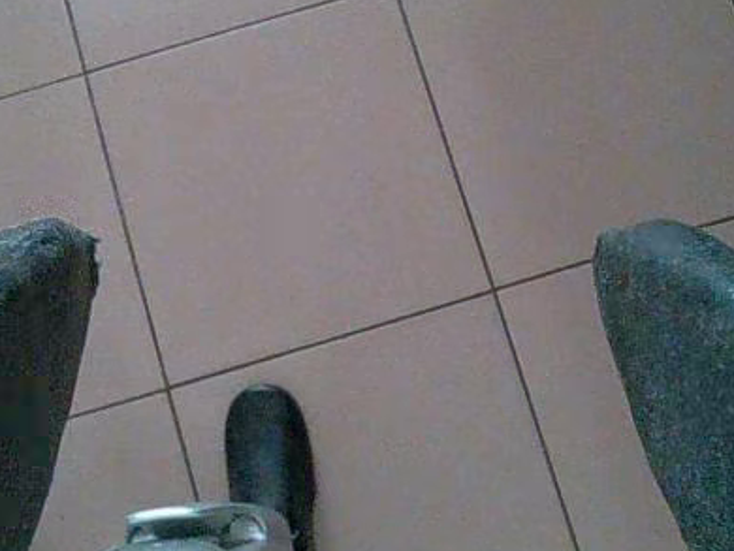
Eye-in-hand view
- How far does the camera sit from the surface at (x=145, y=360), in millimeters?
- 671 millimeters.
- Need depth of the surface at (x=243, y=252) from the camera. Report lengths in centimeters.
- 67.2 centimeters.
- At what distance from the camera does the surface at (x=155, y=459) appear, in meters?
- 0.669 meters.
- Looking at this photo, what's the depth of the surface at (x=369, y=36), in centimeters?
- 68.4 centimeters.
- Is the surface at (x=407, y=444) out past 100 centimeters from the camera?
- No.
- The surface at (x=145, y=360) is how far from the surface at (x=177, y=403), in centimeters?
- 4.7 centimeters.
